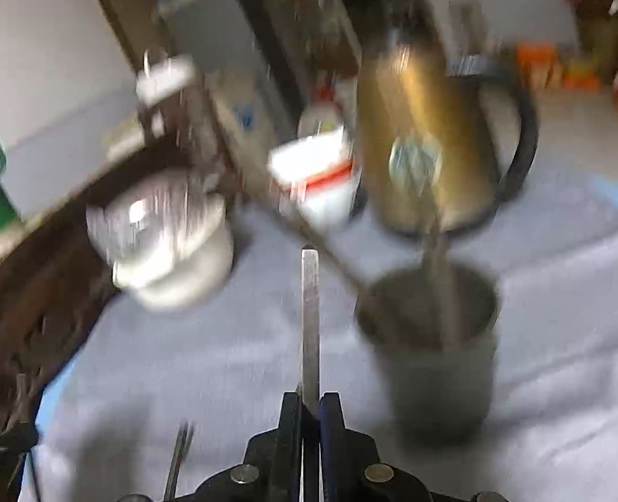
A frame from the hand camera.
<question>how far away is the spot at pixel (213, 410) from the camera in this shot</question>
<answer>~29.3 cm</answer>
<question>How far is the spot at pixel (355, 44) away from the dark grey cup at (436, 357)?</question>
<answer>~461.1 cm</answer>
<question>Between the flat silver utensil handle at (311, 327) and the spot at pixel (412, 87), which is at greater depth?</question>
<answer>the spot at pixel (412, 87)</answer>
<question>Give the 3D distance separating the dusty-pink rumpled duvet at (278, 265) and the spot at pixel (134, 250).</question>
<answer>This photo doesn't show any dusty-pink rumpled duvet.</answer>
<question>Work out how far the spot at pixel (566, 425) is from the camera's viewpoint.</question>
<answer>~16.9 cm</answer>
